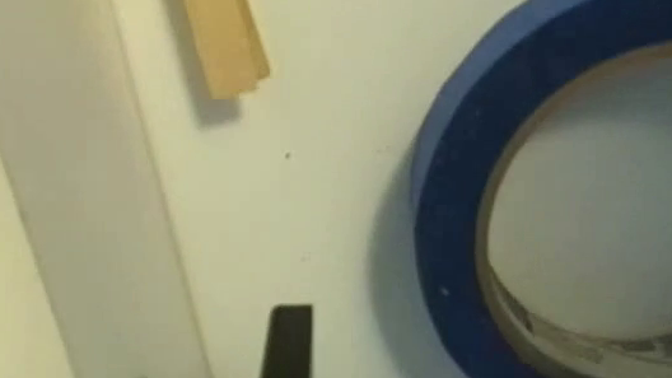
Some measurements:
Going straight from point (208, 157) to the open white drawer located at (64, 195) covers 5.5 cm.
The Euclidean distance from the blue tape located at (457, 281) to point (591, 108) measures 4.9 cm.
As the crow flies, point (652, 358) to point (629, 368) is 0.7 cm.
Of the open white drawer located at (64, 195) and point (591, 108), the one farther from the camera is point (591, 108).
The distance separating point (336, 200) and point (327, 5) is roughly 4.5 cm.
Relative to the camera, point (327, 5) sits at a depth of 20.1 cm.
The distance from the camera to the blue tape located at (457, 281) is 20.9 cm.
The picture puts point (635, 273) at a depth of 22.6 cm.
